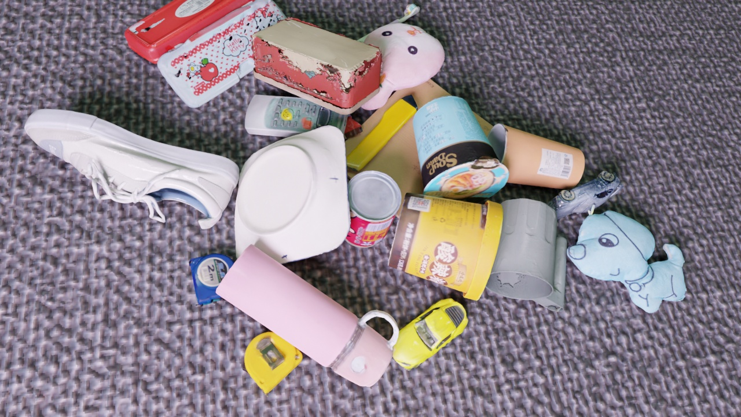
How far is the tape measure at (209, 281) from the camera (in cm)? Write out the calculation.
Edge pixels: (211, 254), (211, 302)
Real size ≈ 5.7 cm
Size in the image = 302 − 254 = 48 px
Focal length ≈ 530 px
Depth = focal length × real size / size in the image = 530 × 5.7 / 48 = 62.9 cm
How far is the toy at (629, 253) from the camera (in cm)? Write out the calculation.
Edge pixels: (579, 229), (685, 293)
Real size ≈ 16.4 cm
Size in the image = √((685 − 579)² + (293 − 229)²) = 124 px
Depth = focal length × real size / size in the image = 530 × 16.4 / 124 = 70.1 cm
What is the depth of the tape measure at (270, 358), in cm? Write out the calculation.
Edge pixels: (257, 385), (297, 348)
Real size ≈ 6.0 cm
Size in the image = √((297 − 257)² + (385 − 348)²) = 54 px
Depth = focal length × real size / size in the image = 530 × 6.0 / 54 = 58.9 cm
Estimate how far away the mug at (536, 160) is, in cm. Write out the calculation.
Edge pixels: (488, 138), (584, 169)
Real size ≈ 13.9 cm
Size in the image = √((584 − 488)² + (169 − 138)²) = 101 px
Depth = focal length × real size / size in the image = 530 × 13.9 / 101 = 72.9 cm
